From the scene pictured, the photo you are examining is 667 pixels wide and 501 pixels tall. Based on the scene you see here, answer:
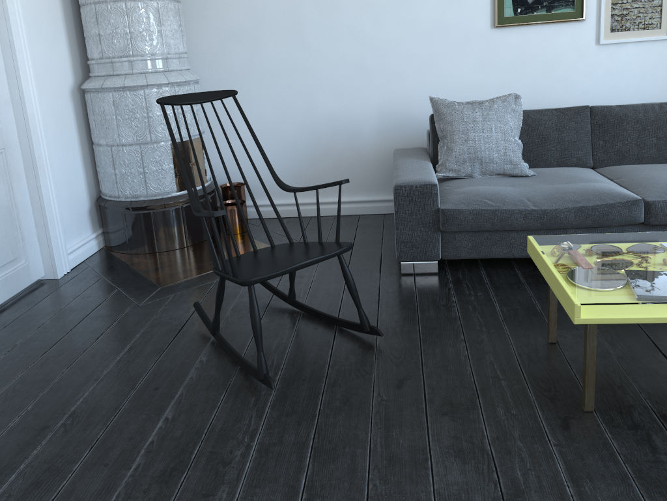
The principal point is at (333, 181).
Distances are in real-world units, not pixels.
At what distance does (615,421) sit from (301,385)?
3.31 ft

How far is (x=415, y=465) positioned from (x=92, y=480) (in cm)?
92

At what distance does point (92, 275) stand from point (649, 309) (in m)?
2.78

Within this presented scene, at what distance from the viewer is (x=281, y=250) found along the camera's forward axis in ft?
7.90

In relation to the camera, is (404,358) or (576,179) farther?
(576,179)

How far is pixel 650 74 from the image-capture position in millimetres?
3671

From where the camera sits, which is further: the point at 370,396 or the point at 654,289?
the point at 654,289

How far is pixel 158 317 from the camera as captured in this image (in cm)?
266

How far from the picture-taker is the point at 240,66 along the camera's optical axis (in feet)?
12.9

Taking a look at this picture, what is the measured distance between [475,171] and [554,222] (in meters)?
0.59

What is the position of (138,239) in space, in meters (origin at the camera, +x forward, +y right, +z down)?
(3.53, -1.20, 0.35)

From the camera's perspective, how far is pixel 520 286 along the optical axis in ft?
8.89

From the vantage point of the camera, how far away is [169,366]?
222 centimetres

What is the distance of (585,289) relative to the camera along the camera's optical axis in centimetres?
1027

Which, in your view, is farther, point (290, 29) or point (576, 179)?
point (290, 29)

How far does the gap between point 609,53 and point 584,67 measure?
17cm

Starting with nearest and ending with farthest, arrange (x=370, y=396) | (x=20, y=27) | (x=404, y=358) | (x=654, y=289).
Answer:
(x=370, y=396), (x=404, y=358), (x=20, y=27), (x=654, y=289)

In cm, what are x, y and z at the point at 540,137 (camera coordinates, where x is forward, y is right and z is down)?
(341, 123, -26)

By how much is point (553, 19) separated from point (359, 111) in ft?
4.48

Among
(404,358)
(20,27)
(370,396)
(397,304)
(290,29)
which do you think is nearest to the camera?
(370,396)

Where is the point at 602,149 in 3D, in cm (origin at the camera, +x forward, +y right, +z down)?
(340, 159, -19)

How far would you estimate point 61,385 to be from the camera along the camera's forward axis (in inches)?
84.2

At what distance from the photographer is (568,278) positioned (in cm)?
1052
